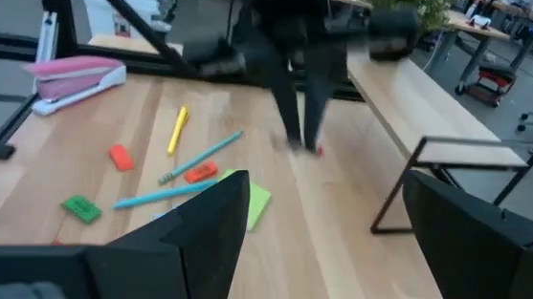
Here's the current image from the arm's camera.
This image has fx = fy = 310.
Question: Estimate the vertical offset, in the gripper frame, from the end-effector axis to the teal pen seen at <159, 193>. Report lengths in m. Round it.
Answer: down by 0.17 m

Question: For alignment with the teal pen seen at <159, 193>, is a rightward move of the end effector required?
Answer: no

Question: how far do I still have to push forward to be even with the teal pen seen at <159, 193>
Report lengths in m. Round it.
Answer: 0.26 m

